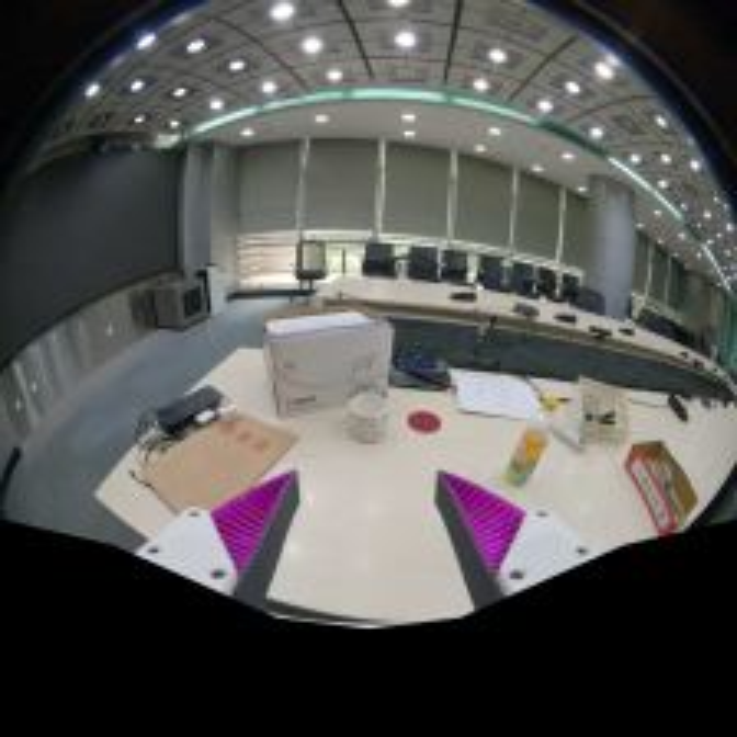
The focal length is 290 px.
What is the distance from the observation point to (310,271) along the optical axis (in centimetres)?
453.1

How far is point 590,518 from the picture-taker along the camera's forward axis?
41.0cm

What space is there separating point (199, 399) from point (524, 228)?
6.426 m

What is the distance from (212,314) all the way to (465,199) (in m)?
4.972

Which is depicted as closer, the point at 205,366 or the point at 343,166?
the point at 205,366

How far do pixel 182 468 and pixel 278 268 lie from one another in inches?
202.97

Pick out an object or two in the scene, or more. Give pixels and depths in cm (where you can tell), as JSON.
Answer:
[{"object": "table", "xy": [396, 528], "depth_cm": 45.4}, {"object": "white cup", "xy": [366, 416]}, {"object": "white box", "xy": [327, 356], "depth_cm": 68.8}]

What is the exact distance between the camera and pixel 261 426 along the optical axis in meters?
0.681

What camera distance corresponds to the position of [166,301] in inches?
121.32

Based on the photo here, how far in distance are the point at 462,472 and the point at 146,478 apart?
2.343 feet

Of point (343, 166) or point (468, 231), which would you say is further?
point (468, 231)

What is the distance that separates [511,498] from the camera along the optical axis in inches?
19.83

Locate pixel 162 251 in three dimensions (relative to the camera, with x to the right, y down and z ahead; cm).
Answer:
(-298.4, -167.9, 308.7)

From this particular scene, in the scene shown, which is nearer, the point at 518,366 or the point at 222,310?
the point at 518,366

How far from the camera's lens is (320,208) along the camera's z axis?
4622 mm

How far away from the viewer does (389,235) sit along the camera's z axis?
4944mm

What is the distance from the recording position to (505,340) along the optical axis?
2.166 metres

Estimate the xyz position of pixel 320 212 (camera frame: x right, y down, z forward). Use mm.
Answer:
(-877, -2832, 4652)
